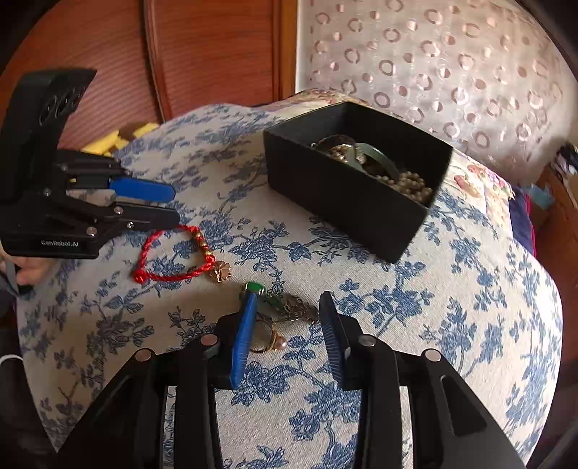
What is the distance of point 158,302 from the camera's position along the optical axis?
12.9 cm

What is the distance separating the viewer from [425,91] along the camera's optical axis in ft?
3.97

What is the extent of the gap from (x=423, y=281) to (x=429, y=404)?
0.358 feet

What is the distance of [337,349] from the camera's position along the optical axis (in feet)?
0.24

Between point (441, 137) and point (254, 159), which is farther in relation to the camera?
point (441, 137)

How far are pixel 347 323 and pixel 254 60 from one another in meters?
1.25

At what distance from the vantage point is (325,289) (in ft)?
0.45

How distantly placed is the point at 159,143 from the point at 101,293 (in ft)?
0.79

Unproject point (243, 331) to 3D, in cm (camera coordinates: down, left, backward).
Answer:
(3.5, 1.8, -8.3)

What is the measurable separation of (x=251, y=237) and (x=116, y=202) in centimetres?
10.3

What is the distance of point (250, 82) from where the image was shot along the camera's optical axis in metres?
0.93

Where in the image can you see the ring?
(267,339)

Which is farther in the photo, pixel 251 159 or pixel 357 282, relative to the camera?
pixel 251 159

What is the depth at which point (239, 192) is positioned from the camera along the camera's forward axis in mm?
192

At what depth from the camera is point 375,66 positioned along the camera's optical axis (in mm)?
1315

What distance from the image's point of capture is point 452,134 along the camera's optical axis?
1.30m

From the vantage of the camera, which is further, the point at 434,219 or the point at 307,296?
the point at 434,219

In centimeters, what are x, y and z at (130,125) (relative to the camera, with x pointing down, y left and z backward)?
(-35.2, 47.3, -47.0)
